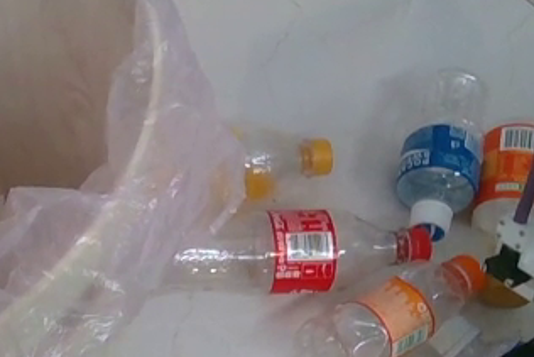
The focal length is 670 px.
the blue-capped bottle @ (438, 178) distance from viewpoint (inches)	20
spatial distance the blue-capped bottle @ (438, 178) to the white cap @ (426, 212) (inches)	1
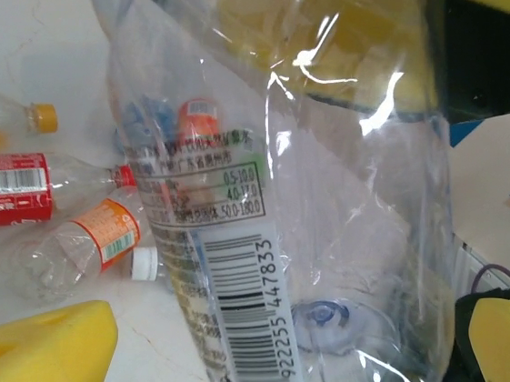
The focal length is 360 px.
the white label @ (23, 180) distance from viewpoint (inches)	11
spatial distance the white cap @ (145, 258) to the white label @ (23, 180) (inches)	5
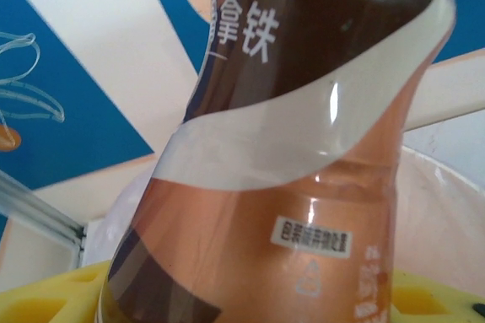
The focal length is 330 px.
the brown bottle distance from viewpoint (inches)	2
